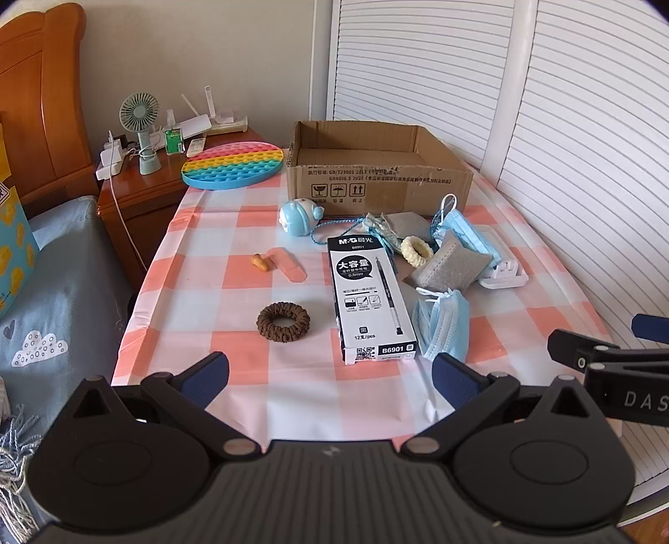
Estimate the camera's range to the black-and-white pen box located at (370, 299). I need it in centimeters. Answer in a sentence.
Along the camera's viewing axis, the black-and-white pen box located at (370, 299) is 28.7 cm out.

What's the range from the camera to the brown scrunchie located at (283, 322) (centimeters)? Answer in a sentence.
The range from the camera to the brown scrunchie located at (283, 322) is 29.1 cm.

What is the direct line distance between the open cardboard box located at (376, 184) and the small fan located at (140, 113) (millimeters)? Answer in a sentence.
The real-world distance between the open cardboard box located at (376, 184) and the small fan located at (140, 113) is approximately 619 mm.

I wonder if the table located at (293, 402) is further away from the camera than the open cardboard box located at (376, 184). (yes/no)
No

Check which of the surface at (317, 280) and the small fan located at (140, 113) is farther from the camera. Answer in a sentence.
In this photo, of the surface at (317, 280) and the small fan located at (140, 113), the more distant one is the small fan located at (140, 113).

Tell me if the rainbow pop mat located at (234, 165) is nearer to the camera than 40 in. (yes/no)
Yes

